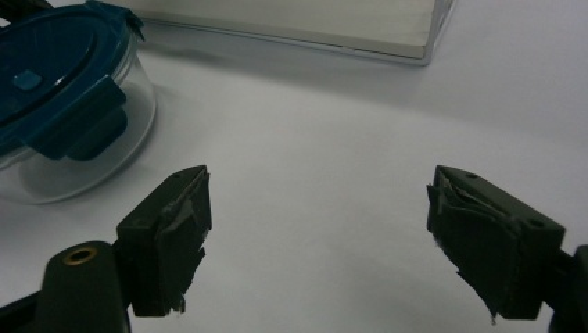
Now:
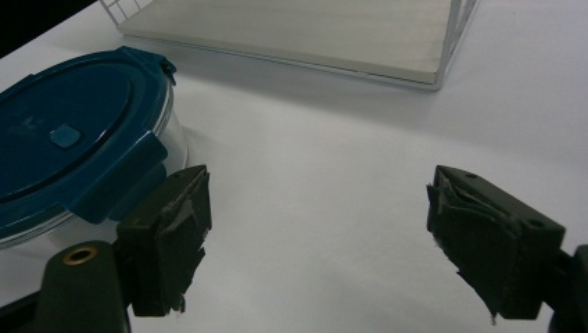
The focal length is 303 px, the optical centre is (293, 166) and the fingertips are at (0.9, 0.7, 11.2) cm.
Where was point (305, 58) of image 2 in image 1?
[288, 34]
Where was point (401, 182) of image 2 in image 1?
[388, 163]
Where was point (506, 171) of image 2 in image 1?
[498, 148]
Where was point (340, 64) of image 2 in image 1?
[325, 39]
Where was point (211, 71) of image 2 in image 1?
[188, 47]
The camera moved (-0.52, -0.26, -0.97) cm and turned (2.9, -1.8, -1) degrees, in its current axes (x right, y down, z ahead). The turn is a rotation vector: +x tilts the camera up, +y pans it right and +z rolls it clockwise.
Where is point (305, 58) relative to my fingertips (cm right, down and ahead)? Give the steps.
Match in image 1: (288, 34)
Lens distortion: small
Corrected for the turn = (288, 34) rotated by (-2.9, 1.8, 1) degrees = (300, 52)
Disparity in y = 52 − 58 = -6 px, too small to triangulate
Depth by eye ≈ 26.1 cm
Right of the camera = (x − centre x) × depth ÷ focal length = (305 − 293) × 26.1 ÷ 303 = 1.0 cm
Down from the camera = (y − centre y) × depth ÷ focal length = (58 − 166) × 26.1 ÷ 303 = -9.3 cm
Offset = (right, down, depth) − fingertips = (1.0, -9.3, 26.1) − (0.9, 0.7, 11.2) = (0.1, -10.0, 14.9) cm
Is that point where the fingertips would close? no
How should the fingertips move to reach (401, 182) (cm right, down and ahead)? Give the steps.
Match in image 1: (388, 163)
Lens distortion: small
Corrected for the turn = (388, 163) rotated by (-2.9, 1.8, 1) degrees = (399, 180)
Disparity in x = 399 − 401 = -2 px, too small to triangulate
Depth by eye ≈ 18.4 cm
Right of the camera = (x − centre x) × depth ÷ focal length = (401 − 293) × 18.4 ÷ 303 = 6.6 cm
Down from the camera = (y − centre y) × depth ÷ focal length = (182 − 166) × 18.4 ÷ 303 = 1.0 cm
Offset = (right, down, depth) − fingertips = (6.6, 1.0, 18.4) − (0.9, 0.7, 11.2) = (5.7, 0.3, 7.2) cm
Is that point where the fingertips would close? no
